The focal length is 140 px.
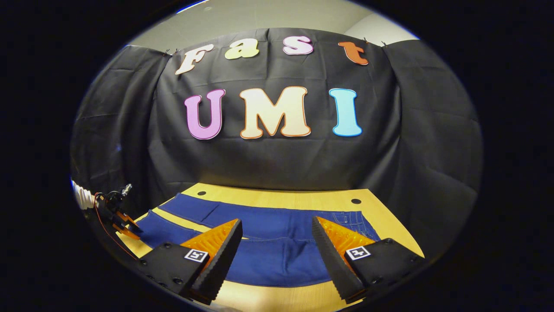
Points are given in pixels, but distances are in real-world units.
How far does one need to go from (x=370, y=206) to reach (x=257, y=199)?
571 mm

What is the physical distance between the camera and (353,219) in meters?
0.43

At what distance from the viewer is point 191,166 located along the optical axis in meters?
0.75

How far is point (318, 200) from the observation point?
2.150 ft

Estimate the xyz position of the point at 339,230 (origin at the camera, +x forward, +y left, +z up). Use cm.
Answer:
(10.8, -6.1, -7.9)

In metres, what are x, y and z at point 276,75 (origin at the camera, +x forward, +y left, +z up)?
(0.614, 0.002, 0.510)

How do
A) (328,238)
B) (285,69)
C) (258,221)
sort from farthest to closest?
(285,69) → (258,221) → (328,238)

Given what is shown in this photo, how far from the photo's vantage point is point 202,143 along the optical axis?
2.314 ft

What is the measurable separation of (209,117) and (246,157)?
1.087 feet

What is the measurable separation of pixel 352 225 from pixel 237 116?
2.488 ft

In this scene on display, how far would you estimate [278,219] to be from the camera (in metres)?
0.47

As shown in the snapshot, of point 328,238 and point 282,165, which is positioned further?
point 282,165

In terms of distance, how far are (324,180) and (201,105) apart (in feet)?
2.79

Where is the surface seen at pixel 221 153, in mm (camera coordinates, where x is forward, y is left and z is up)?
(716, 305, 38)

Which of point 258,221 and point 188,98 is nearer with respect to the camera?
point 258,221

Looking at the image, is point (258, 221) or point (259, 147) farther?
point (259, 147)

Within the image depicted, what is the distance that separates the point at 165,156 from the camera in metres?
0.74

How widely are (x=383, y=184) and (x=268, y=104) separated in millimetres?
905

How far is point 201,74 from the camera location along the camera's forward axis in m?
0.61

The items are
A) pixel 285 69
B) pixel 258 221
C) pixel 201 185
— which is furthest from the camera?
pixel 201 185

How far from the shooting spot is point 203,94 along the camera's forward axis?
639mm

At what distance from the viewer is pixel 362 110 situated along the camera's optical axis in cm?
61.8

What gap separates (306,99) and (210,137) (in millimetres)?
556
